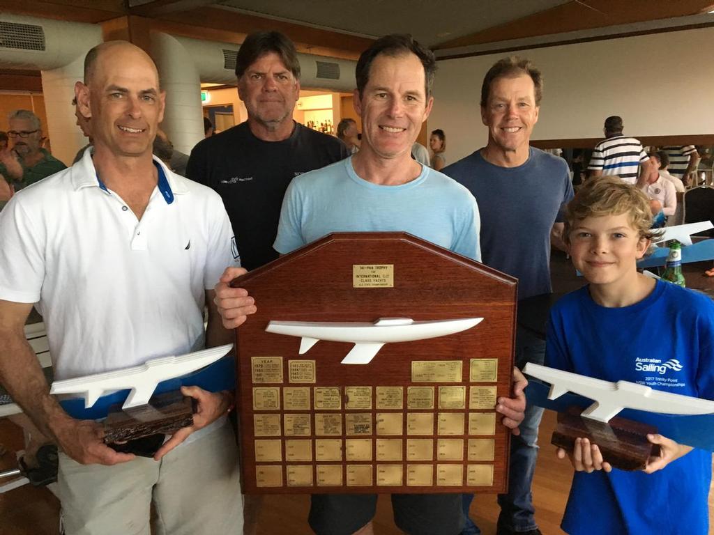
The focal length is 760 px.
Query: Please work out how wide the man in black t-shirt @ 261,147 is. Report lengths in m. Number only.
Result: 0.401
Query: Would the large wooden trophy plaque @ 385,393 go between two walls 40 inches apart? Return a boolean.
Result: True
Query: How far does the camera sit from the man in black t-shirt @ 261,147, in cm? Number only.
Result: 207.8
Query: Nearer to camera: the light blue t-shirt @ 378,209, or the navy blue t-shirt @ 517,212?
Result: light blue t-shirt
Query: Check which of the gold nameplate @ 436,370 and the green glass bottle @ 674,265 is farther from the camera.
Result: green glass bottle
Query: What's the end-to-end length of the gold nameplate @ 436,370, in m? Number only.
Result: 0.099
